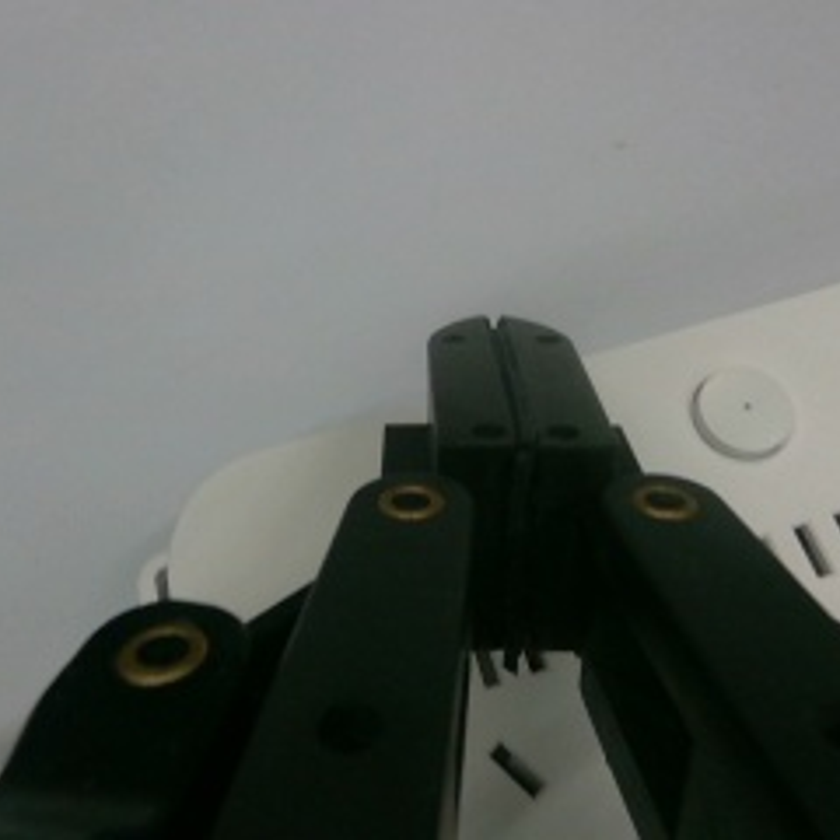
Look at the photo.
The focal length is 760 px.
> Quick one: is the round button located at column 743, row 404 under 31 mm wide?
yes
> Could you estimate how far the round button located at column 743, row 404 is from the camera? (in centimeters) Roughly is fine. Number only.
12
